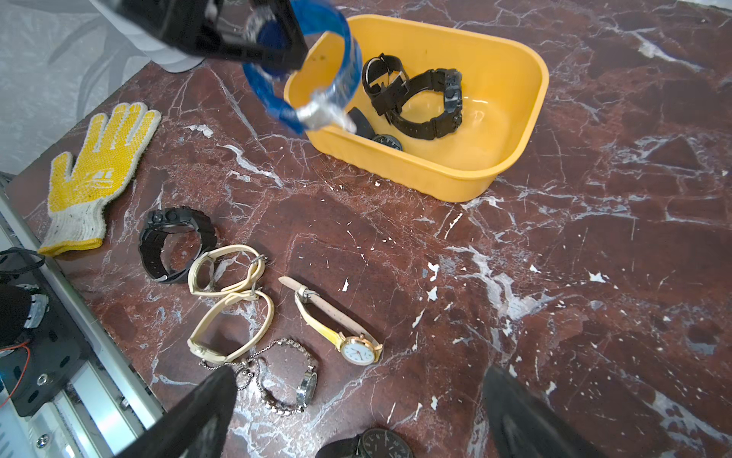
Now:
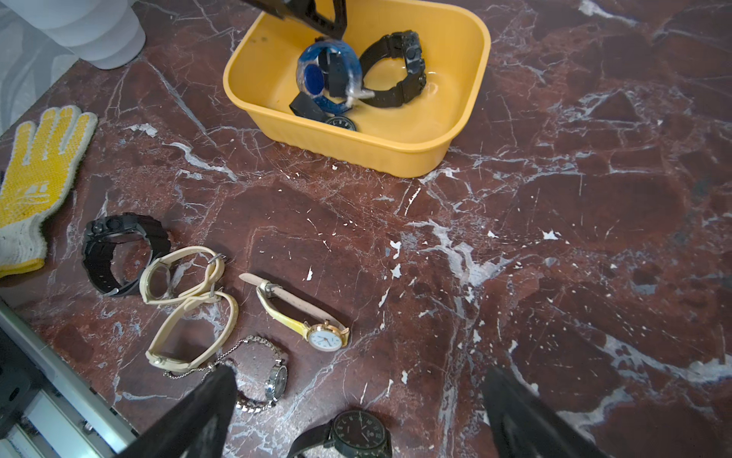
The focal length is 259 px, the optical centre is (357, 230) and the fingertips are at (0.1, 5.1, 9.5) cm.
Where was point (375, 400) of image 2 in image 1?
[402, 422]
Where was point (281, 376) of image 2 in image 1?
[311, 383]
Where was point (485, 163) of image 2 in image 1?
[531, 196]
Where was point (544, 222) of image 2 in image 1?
[591, 263]
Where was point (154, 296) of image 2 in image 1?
[199, 287]
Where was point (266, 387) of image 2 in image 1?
[298, 392]
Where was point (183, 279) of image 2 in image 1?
[225, 274]
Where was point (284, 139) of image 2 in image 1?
[331, 152]
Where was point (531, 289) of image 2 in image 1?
[573, 331]
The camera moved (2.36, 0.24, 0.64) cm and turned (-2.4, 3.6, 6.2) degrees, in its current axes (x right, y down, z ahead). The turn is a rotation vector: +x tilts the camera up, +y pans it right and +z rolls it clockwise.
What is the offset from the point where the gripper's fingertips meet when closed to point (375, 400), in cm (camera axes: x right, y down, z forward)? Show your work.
In image 1: (402, 422)
Lens distortion: small
Without the rotation = (402, 422) rotated by (2.4, -3.6, -6.2) degrees = (403, 399)
Shift in x = 403 − 375 = 28 px
Pixels from centre = 403 − 357 = 46 px
Depth = (focal length × move right − pixels from centre × move ahead) ÷ shift = (259 × 2.36 − 46 × 0.64) ÷ 28 = (611.24 − 29.44) ÷ 28 = 581.8 ÷ 28 = 20.8 cm
Right of the camera ≈ 1.4 cm
Down from the camera ≈ 12.8 cm
From the fingertips = (right, down, depth) − fingertips = (1.4, 12.8, 20.8) − (0.1, 5.1, 9.5) = (1.3, 7.7, 11.3) cm
Is that point where the fingertips would close? no
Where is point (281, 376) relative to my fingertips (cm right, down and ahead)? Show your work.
In image 1: (311, 383)
Lens distortion: small
Without the rotation = (311, 383) rotated by (2.4, -3.6, -6.2) degrees = (311, 375)
Shift in x = 311 − 281 = 30 px
Pixels from centre = 311 − 357 = -46 px
Depth = (focal length × move right − pixels from centre × move ahead) ÷ shift = (259 × 2.36 − (-46) × 0.64) ÷ 30 = (611.24 − (-29.44)) ÷ 30 = 640.68 ÷ 30 = 21.4 cm
Right of the camera ≈ -6.3 cm
Down from the camera ≈ 11.3 cm
From the fingertips = (right, down, depth) − fingertips = (-6.3, 11.3, 21.4) − (0.1, 5.1, 9.5) = (-6.4, 6.2, 11.9) cm
Is that point where the fingertips would close? no
